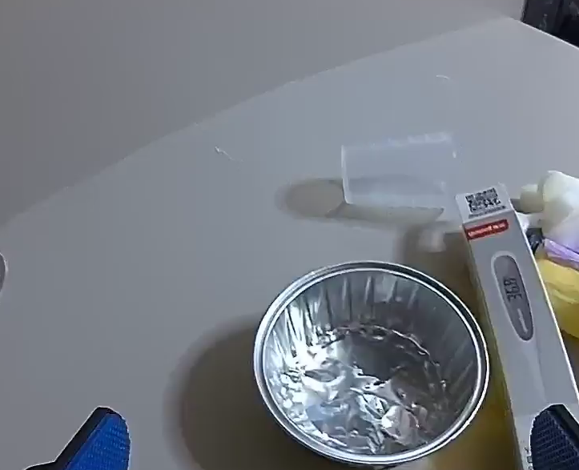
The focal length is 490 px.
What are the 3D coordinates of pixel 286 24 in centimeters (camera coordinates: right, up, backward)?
(-0.5, 15.3, -33.7)

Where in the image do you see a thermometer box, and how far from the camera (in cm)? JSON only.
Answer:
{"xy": [516, 352], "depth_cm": 16.6}

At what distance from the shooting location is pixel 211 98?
336 mm

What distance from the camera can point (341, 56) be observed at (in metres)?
0.390

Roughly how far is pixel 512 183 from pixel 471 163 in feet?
0.097

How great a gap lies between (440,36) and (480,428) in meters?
0.393

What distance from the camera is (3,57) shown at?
22.4 centimetres

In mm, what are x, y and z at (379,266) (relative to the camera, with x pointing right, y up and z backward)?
(35, -12, -191)

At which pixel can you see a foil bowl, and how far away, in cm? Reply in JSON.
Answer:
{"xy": [371, 360], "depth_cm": 19.6}

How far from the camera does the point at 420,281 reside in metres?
0.186

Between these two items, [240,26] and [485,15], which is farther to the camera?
[485,15]

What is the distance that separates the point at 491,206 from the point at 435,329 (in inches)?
2.74

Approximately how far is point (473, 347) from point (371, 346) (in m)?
0.048

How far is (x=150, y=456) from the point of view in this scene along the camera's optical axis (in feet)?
0.563

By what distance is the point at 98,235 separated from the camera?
26.1 cm

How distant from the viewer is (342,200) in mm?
271

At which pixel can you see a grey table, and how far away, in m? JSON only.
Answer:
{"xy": [18, 275], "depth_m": 0.244}

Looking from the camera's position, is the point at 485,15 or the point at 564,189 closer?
the point at 564,189

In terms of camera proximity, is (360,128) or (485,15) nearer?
(360,128)

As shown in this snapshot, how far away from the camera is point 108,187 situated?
0.955 feet
